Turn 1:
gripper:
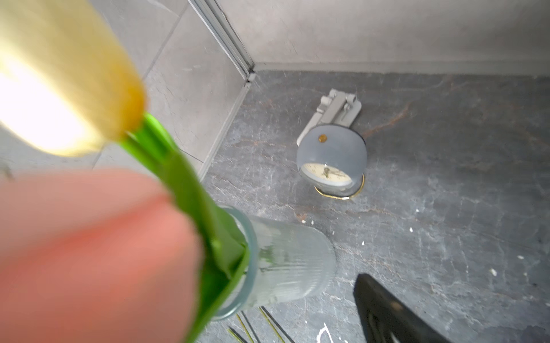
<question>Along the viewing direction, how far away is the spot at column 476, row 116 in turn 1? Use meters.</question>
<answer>0.244 m</answer>
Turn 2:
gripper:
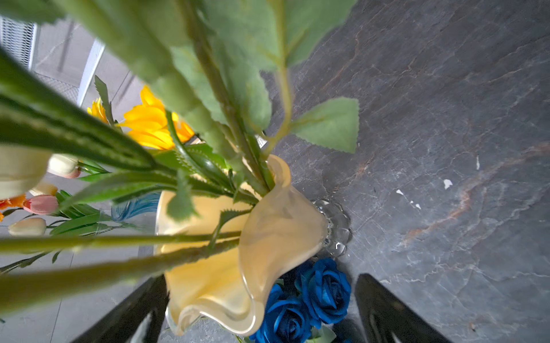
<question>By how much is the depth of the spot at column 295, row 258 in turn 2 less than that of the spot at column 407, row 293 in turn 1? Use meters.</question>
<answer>0.052 m</answer>
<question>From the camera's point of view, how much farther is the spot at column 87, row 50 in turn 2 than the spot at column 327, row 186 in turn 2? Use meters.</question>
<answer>0.139 m</answer>
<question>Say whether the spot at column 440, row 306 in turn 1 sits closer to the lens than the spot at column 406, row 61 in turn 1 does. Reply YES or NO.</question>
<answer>YES</answer>
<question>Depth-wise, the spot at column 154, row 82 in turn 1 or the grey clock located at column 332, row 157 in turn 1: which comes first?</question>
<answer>the grey clock located at column 332, row 157 in turn 1</answer>
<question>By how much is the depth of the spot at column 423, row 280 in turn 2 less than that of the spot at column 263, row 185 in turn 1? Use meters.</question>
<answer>0.147 m</answer>
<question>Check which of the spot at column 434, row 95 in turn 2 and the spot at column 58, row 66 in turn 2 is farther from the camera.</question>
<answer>the spot at column 58, row 66 in turn 2</answer>
